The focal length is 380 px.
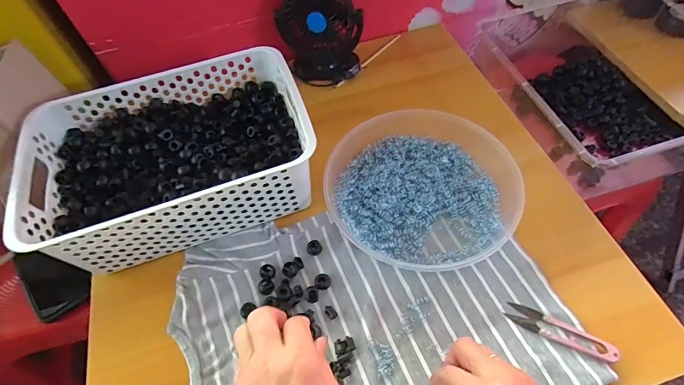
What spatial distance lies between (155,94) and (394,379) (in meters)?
0.439

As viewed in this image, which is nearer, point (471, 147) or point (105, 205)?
point (105, 205)

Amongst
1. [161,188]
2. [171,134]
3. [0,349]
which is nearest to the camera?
[161,188]

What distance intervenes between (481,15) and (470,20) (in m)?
0.020

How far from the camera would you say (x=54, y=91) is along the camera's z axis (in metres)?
0.519

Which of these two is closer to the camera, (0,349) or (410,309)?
(410,309)

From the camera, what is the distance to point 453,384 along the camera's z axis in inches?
12.63

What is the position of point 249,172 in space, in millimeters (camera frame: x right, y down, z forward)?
(-103, -22, 426)

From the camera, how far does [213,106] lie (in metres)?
0.523

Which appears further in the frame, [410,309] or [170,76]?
[170,76]

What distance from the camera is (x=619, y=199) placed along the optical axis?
64.7 centimetres

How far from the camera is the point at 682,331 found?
38.5 cm

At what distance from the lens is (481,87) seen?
1.935ft

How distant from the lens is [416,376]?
0.374m

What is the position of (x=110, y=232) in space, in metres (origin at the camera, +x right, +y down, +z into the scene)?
(-0.230, 0.040, 0.378)

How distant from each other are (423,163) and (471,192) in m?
0.072

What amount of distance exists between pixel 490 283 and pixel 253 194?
27.8 cm

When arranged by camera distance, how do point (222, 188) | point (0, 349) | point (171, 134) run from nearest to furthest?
point (222, 188) < point (171, 134) < point (0, 349)

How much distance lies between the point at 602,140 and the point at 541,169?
201mm

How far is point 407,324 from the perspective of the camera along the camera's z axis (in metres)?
0.401

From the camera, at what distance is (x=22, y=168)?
15.85 inches

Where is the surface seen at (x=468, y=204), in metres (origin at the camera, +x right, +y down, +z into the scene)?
(0.154, 0.015, 0.463)

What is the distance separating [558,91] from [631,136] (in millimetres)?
133
